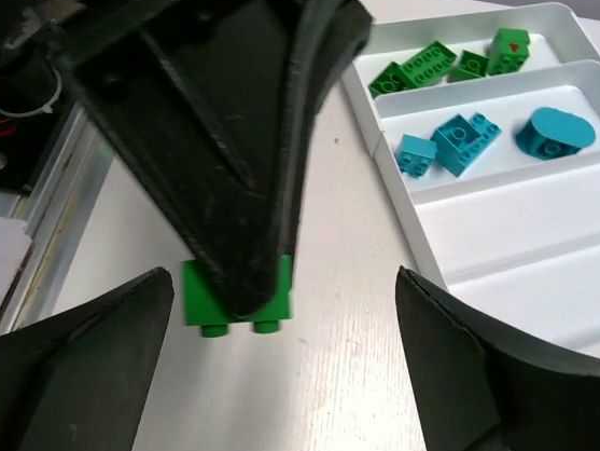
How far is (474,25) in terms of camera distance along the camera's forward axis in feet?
1.553

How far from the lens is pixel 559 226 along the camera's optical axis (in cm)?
39.5

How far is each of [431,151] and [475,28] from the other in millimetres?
200

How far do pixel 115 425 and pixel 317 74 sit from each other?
13.1 cm

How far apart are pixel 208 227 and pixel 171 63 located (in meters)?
0.047

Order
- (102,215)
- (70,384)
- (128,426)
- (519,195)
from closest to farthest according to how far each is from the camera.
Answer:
(70,384) < (128,426) < (102,215) < (519,195)

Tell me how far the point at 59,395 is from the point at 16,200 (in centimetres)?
36.4

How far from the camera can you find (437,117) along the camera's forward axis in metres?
0.441

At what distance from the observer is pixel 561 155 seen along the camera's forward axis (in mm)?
420

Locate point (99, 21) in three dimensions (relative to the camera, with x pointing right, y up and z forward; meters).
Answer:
(-0.050, 0.051, 0.106)

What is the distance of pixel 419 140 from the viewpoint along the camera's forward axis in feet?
1.274

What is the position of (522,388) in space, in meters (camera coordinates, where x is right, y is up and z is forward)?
(0.035, -0.026, 0.066)

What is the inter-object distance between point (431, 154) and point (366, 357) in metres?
0.187

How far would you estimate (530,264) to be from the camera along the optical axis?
378 millimetres

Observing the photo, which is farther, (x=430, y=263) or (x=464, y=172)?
(x=464, y=172)

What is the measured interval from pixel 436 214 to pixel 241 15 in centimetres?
31.3

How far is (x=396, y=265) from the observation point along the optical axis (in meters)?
0.372

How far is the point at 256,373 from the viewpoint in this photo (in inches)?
12.86

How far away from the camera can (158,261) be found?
36.0 centimetres

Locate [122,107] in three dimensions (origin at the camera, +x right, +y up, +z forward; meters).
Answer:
(-0.049, 0.032, 0.116)

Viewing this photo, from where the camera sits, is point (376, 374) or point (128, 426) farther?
point (376, 374)

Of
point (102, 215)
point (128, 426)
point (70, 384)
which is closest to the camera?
point (70, 384)

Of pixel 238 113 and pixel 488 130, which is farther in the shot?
pixel 488 130
